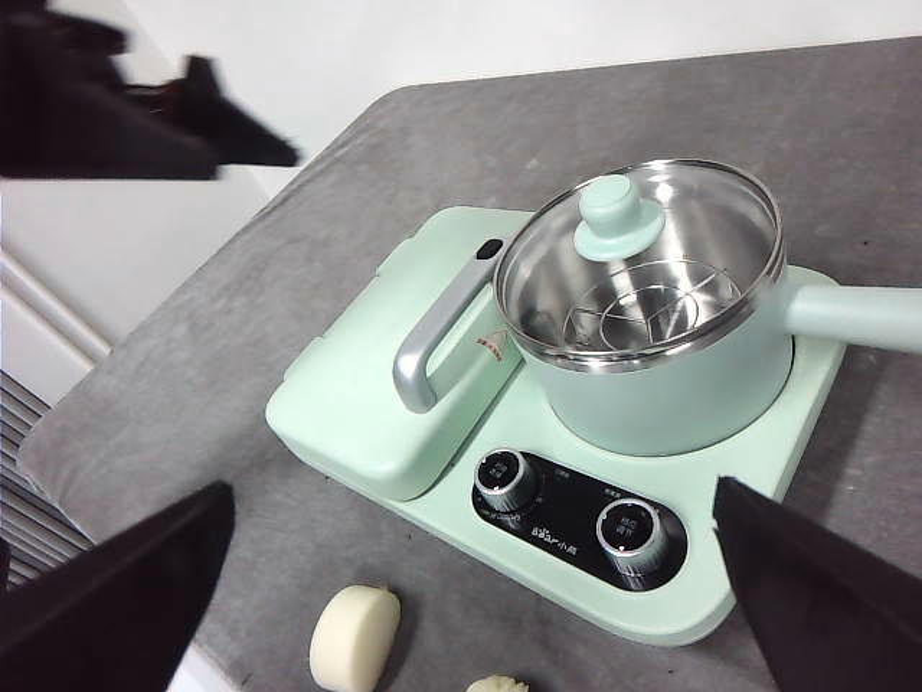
How far would my fingertips travel in a straight line to get to the smooth cream rounded bun at (356, 626)?
A. 12.4 in
B. 45.0 in
C. 19.0 in
D. 29.3 in
A. 12.4 in

